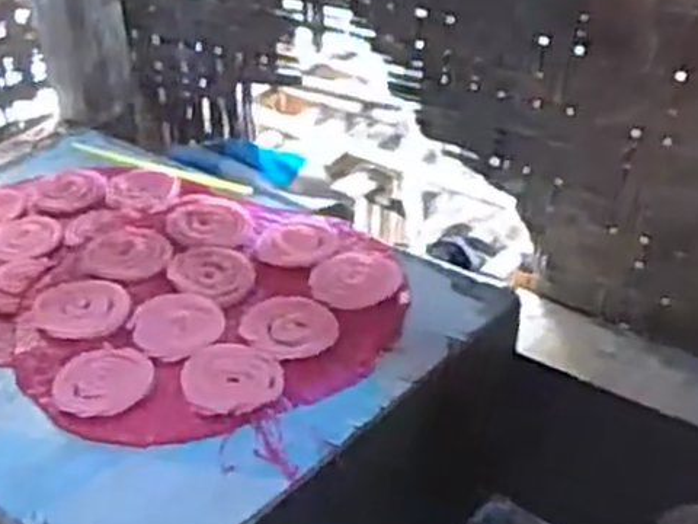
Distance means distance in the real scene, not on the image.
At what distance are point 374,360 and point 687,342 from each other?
1.310ft

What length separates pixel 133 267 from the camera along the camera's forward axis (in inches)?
36.40

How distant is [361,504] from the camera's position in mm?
791

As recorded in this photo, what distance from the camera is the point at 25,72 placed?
141.8 cm

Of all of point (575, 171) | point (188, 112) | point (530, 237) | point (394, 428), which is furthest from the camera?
point (188, 112)

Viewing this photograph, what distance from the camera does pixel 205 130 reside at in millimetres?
1427

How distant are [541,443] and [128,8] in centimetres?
80.2

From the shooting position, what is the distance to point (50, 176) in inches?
43.32

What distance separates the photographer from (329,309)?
0.877 metres

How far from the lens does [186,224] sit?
978 mm

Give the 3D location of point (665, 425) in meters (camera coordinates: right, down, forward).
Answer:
(0.306, 0.162, 0.995)

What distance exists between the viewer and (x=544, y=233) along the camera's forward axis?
1.120 metres

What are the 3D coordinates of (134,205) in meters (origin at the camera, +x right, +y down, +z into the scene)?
(-0.225, -0.058, 1.029)

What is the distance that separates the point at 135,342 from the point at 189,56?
25.79 inches

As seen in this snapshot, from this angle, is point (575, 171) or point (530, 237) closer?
point (575, 171)

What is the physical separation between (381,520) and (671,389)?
1.145ft

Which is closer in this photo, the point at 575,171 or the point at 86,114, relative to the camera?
the point at 575,171

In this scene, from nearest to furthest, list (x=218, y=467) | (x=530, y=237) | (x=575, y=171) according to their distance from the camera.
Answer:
(x=218, y=467) < (x=575, y=171) < (x=530, y=237)

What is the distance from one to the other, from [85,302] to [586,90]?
0.521 m

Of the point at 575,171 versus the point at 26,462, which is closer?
the point at 26,462

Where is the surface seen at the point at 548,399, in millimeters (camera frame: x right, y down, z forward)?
(201, 141, 1024)

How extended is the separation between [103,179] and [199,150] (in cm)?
36.7

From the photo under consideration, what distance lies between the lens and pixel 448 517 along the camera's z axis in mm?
923
